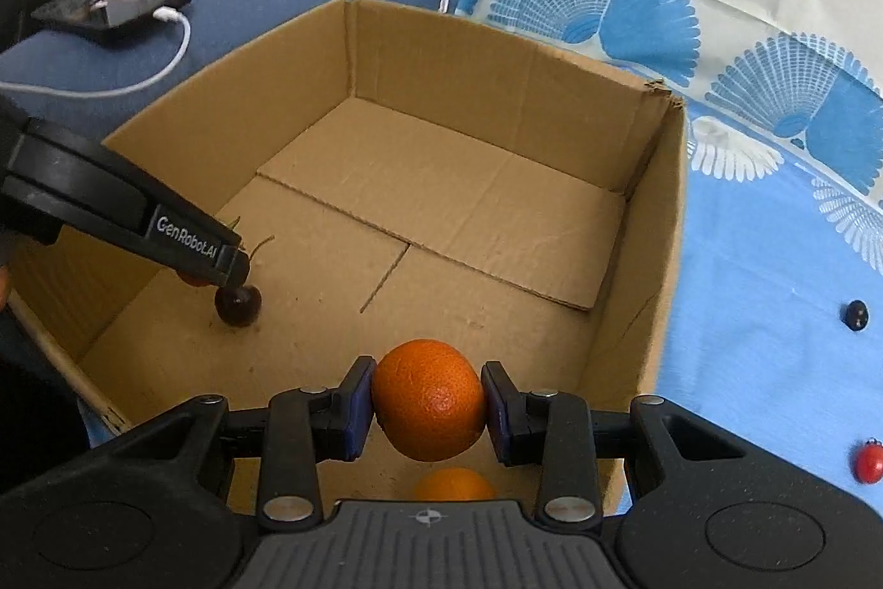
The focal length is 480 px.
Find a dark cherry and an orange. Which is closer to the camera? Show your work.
Dark cherry: at (238, 306), depth ~ 24.7 cm
Orange: at (427, 398), depth ~ 11.5 cm
Compare the depths: 11.5 < 24.7
Closer to the camera: orange
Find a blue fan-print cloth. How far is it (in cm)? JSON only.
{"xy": [754, 327], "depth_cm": 30.8}
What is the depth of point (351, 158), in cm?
35.9
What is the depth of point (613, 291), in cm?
27.3
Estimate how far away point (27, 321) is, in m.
0.136
